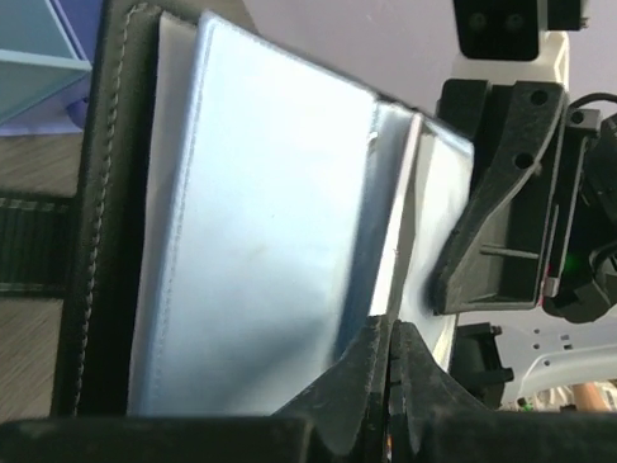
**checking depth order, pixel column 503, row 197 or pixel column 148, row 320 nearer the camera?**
pixel column 148, row 320

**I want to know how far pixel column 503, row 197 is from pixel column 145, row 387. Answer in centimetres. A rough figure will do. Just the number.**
15

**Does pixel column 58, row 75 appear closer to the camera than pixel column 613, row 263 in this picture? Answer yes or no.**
yes

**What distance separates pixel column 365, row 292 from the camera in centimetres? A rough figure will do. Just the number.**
14

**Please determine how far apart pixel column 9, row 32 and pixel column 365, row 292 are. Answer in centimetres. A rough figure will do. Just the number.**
23

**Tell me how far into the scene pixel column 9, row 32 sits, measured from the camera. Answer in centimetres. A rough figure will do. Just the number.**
28

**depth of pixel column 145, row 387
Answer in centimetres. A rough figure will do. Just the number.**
11

